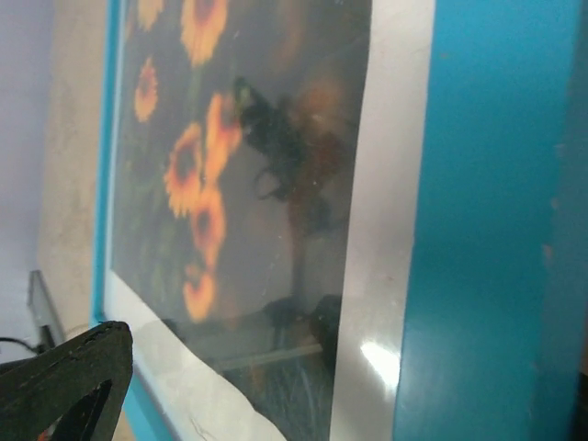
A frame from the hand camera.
- Between pixel (384, 215) and pixel (442, 160), which is nearer the lens?
(1) pixel (442, 160)
(2) pixel (384, 215)
- (1)
- What's the range from the camera to pixel (311, 200)?
(1) 8.0 cm
(2) 13.2 cm
- (2)
- Distance of pixel (393, 299) from the lens?
(1) 10.3 cm
(2) 19.0 cm
- (1)
